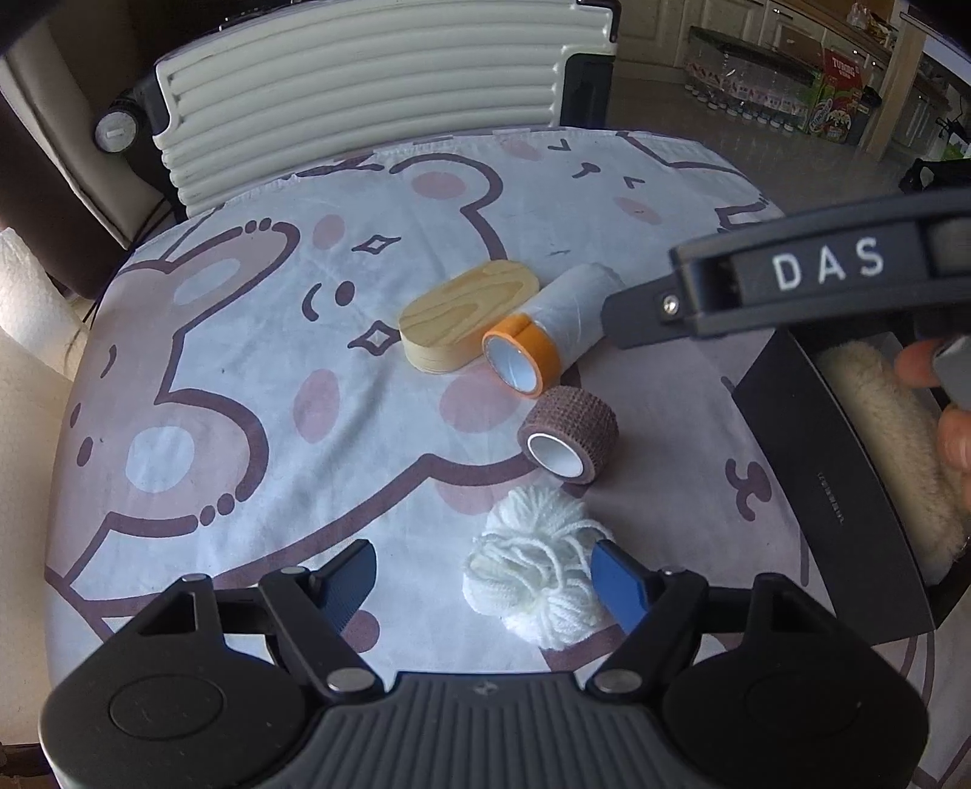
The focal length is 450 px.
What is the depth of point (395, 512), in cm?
22.0
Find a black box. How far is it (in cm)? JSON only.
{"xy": [837, 485], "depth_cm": 17.7}
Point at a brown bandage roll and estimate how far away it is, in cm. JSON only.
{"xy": [570, 434], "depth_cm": 19.2}
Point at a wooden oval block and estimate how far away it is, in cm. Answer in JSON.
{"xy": [470, 315], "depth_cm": 25.1}
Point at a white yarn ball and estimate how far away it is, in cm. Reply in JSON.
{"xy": [544, 576], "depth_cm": 16.2}
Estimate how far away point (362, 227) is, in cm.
32.9
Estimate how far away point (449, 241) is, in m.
0.316
